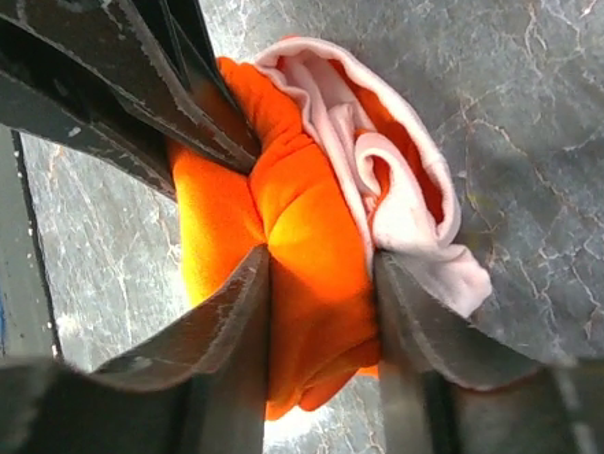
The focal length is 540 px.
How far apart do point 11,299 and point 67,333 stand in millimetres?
62

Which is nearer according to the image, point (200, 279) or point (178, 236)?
point (200, 279)

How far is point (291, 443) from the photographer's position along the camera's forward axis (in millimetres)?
205

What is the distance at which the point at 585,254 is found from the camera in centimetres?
12.7

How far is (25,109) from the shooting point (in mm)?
102

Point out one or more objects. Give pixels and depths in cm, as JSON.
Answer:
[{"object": "underwear", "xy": [302, 222], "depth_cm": 13.6}]

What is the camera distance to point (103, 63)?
0.319 ft

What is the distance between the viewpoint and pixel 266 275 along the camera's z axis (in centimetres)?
13.0

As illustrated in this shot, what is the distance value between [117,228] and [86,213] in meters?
0.026

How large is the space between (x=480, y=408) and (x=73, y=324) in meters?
0.288

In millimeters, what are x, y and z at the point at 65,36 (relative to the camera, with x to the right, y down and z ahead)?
(-39, -31, 88)

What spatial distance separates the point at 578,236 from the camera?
12.8cm

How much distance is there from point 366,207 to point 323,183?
0.013m

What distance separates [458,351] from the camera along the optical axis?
0.264 feet

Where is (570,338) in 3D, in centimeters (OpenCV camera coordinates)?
(6.8, 2.8, 13.3)

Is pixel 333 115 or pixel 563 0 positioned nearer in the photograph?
pixel 563 0

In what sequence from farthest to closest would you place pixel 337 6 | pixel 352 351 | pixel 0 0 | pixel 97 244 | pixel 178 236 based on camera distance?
pixel 97 244, pixel 178 236, pixel 337 6, pixel 352 351, pixel 0 0

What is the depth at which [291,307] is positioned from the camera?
0.438 feet
